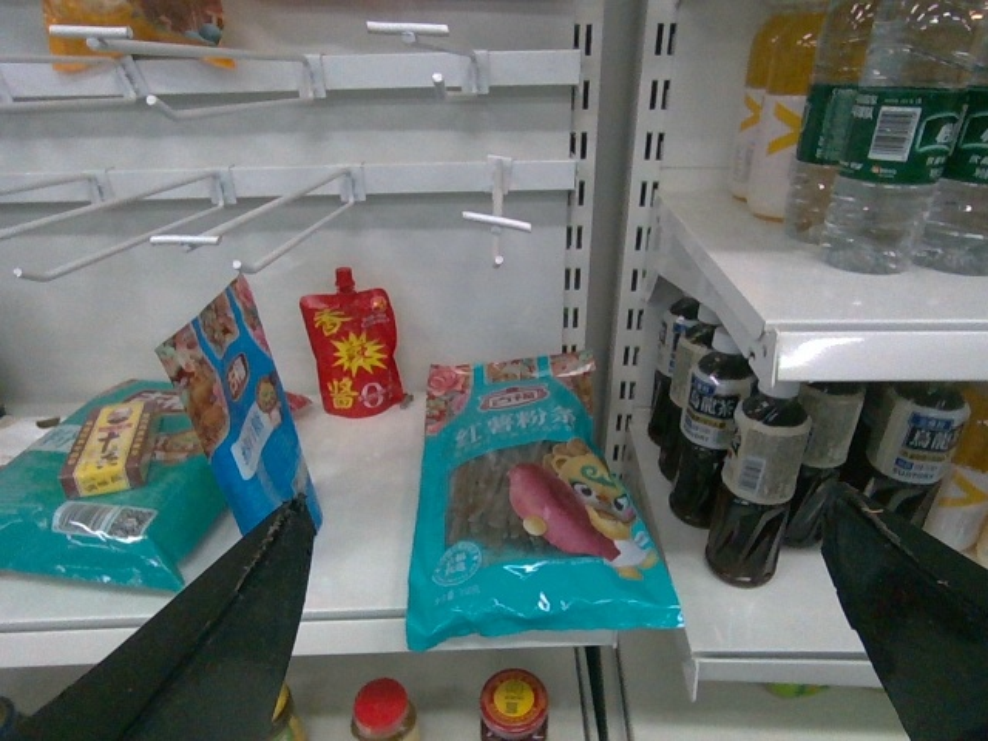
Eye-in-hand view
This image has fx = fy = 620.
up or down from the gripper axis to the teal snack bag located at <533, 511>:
down
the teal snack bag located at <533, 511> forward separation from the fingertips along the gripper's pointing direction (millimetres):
312
